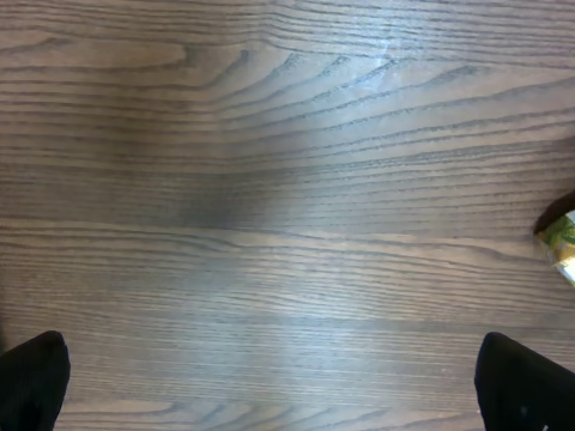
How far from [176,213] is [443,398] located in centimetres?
27.8

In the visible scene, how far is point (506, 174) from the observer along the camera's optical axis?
28.1cm

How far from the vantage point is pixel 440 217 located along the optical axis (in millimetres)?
289

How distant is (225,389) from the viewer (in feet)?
1.087

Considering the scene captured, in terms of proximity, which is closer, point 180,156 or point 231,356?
point 180,156

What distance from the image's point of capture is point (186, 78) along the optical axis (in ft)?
0.816

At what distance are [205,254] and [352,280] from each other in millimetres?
114

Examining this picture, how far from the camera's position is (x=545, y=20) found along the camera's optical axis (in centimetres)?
24.9

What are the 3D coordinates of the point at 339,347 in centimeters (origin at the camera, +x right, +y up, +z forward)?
(4.3, -10.9, 32.3)

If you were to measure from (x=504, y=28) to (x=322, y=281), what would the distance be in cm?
20.8

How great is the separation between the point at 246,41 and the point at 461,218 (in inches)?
7.70

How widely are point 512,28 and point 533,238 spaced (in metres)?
0.150

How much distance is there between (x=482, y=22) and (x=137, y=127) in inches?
9.10

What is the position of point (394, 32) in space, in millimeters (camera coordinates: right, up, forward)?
(67, 115, 247)

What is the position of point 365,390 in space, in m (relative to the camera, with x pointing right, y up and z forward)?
(0.067, -0.152, 0.339)

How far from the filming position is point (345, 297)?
1.008 ft

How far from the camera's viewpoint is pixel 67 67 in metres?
0.242

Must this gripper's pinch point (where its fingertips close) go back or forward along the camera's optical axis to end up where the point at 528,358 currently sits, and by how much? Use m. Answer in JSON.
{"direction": "back", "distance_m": 0.018}

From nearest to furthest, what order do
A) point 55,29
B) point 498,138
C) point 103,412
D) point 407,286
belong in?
point 55,29, point 498,138, point 407,286, point 103,412

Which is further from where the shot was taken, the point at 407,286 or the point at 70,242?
the point at 407,286

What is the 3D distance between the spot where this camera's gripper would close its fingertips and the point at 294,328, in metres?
0.227

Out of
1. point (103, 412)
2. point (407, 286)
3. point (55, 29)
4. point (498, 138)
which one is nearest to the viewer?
point (55, 29)

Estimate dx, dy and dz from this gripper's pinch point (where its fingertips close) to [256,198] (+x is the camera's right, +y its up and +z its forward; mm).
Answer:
(-16, 46, 182)

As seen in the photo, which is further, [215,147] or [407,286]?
[407,286]

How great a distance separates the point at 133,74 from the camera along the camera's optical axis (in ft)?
0.808

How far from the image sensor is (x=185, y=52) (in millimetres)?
243

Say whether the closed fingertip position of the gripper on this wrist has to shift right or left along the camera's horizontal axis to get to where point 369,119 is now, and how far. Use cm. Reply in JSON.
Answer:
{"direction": "right", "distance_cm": 6.1}
